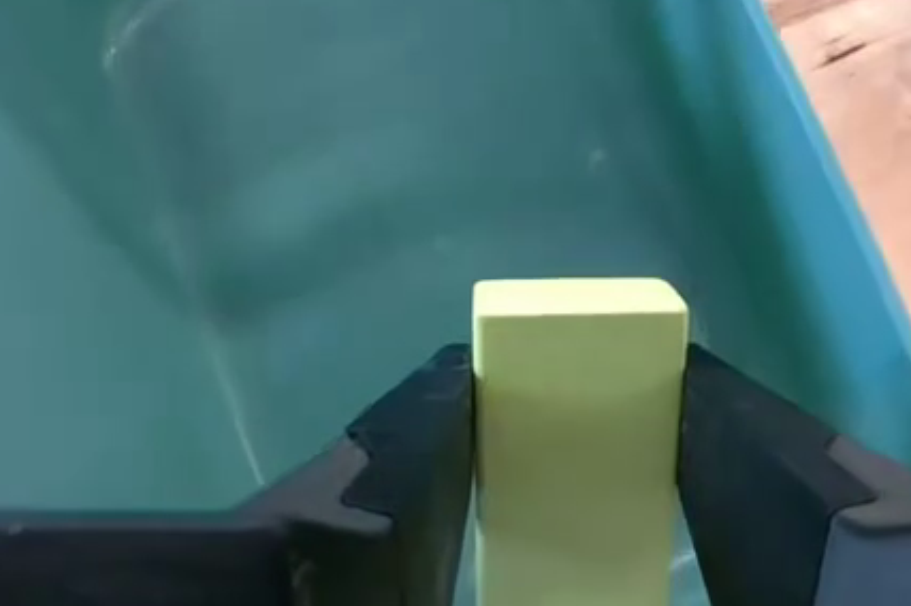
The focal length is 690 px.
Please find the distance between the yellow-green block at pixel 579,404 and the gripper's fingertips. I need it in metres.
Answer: 0.017 m
